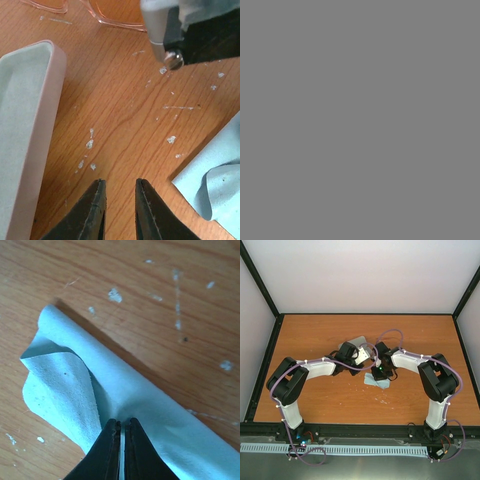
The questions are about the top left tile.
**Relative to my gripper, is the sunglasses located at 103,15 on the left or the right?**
Left

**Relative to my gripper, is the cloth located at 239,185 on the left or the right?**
Right

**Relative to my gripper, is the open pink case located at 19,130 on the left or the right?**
Left

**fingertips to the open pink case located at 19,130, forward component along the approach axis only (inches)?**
Roughly 1.9in

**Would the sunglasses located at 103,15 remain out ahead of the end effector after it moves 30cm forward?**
No

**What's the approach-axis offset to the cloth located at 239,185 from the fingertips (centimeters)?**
Roughly 2.7cm

